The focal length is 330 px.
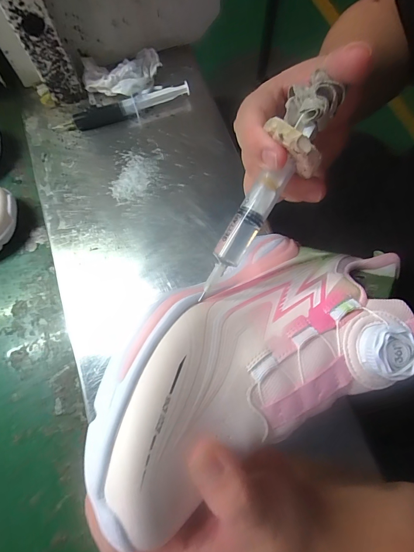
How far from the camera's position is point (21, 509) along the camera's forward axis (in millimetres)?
311

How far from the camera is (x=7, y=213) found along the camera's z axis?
36.4 cm

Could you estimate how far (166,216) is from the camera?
37.2 centimetres

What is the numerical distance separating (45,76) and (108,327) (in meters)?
0.30

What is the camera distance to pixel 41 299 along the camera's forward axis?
373mm

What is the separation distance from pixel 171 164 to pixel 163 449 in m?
0.32

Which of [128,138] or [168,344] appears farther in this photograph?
[128,138]

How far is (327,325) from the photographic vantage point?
191 millimetres

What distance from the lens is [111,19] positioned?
38.3 cm

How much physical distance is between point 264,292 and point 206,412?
0.277 feet

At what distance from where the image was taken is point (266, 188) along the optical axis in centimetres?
18.5

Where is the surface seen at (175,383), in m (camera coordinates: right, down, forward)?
(-0.015, 0.051, 0.156)

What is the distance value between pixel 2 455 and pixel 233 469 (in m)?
0.29

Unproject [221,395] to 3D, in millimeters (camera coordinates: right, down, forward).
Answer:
(7, 60, 165)

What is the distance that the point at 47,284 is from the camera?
0.38m

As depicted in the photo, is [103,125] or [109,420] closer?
[109,420]

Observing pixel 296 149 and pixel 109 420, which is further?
pixel 296 149

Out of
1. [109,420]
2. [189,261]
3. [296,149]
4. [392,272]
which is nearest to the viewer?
[109,420]

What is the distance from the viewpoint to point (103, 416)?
146 millimetres

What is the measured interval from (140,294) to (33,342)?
13.2cm

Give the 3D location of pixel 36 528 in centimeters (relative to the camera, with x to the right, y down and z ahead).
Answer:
(-15.9, 23.5, 30.7)

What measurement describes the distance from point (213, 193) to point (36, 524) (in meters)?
0.37

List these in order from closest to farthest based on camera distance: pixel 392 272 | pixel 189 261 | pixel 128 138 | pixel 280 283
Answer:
pixel 280 283 < pixel 392 272 < pixel 189 261 < pixel 128 138
